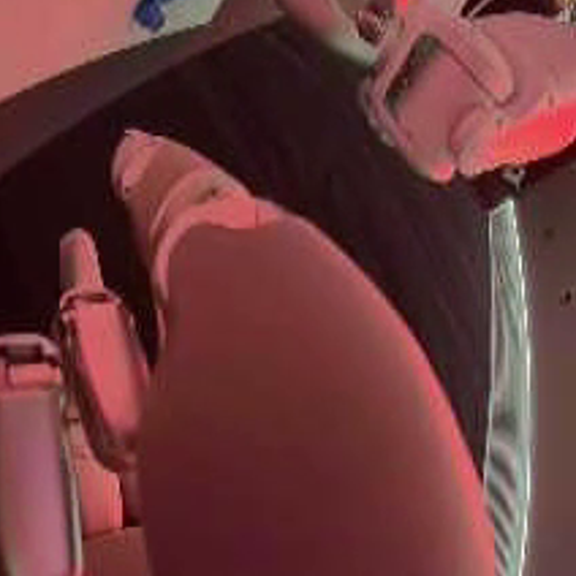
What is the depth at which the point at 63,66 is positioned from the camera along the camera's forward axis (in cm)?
21.7

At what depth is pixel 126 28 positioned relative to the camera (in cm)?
25.7

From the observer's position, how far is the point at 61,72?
0.219m

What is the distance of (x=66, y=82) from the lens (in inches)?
10.03

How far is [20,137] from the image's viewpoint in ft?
0.799

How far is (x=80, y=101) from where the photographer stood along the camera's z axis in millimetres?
299

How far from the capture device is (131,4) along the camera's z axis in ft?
0.776

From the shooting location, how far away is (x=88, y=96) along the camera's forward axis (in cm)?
30.6

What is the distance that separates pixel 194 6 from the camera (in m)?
0.335
